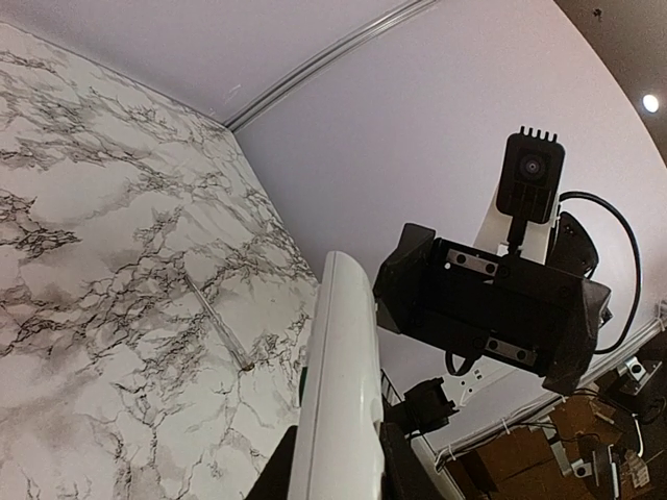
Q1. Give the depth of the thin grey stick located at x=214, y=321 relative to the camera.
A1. Around 38.1 centimeters

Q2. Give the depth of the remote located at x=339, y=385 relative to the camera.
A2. Around 7.8 centimeters

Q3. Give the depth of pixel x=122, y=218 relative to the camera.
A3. Around 32.5 centimeters

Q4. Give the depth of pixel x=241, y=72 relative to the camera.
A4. Around 68.9 centimeters

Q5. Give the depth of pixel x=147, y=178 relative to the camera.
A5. Around 40.1 centimeters

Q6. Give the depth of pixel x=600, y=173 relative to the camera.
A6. Around 67.4 centimeters

